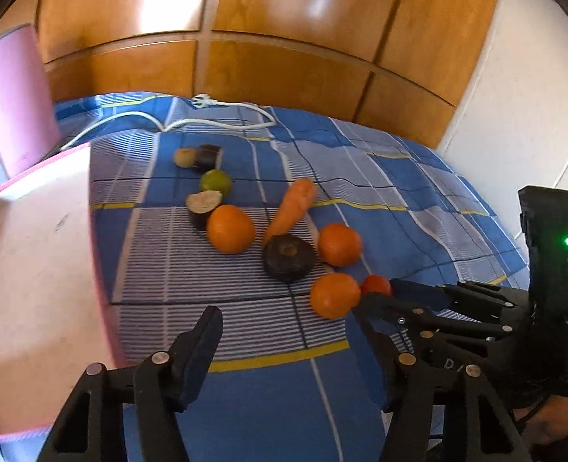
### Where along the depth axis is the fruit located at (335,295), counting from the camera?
15.7 centimeters

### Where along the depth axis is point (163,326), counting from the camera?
13.5 centimeters

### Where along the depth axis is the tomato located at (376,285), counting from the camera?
17.6 centimeters

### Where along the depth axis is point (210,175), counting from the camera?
21.9 centimeters

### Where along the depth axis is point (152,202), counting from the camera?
21.3 centimeters

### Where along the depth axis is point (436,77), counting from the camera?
47.8 centimeters

